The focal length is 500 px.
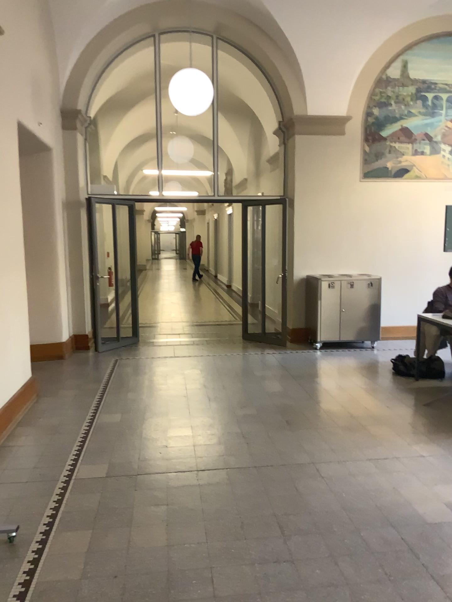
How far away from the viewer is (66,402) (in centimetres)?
465

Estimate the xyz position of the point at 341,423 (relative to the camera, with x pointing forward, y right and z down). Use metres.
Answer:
(4.13, 0.96, 1.07)

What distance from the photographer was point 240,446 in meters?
3.71

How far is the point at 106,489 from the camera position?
10.2ft

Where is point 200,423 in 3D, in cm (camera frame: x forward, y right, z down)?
(417, -21, 108)

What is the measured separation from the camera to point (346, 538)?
8.43 ft

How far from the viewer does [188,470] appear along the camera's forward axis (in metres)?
3.34

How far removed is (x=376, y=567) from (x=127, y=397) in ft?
9.68

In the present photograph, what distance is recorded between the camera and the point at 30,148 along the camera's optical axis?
15.6 feet

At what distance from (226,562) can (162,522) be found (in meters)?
0.48

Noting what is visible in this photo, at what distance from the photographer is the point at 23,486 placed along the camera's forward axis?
123 inches

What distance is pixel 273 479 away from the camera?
320 centimetres

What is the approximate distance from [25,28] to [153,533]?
14.5 ft

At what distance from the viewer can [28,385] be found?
14.9ft

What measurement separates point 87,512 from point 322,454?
1.66 metres

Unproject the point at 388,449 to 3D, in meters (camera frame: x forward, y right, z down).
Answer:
(3.63, 1.19, 1.13)
